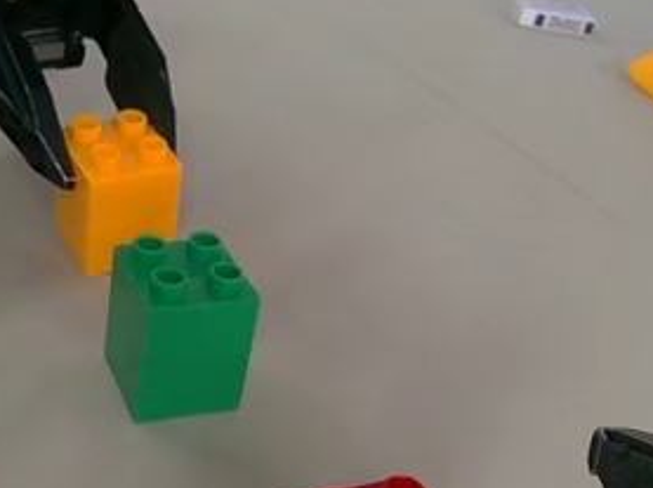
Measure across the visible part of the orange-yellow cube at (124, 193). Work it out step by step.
Real size: about 4.0 cm
Edge pixels: (60, 193), (180, 193)
Size in pixels = 180 - 60 = 120 px
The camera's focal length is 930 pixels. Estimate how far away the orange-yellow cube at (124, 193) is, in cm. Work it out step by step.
Distance from the camera = focal length * real size / size in pixels = 930 * 4.0 / 120 = 31.0 cm
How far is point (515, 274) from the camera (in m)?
0.356
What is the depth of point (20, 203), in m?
0.334
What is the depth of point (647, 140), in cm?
49.7
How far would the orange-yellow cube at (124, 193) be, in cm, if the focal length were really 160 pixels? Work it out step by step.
Distance from the camera = focal length * real size / size in pixels = 160 * 4.0 / 120 = 5.3 cm
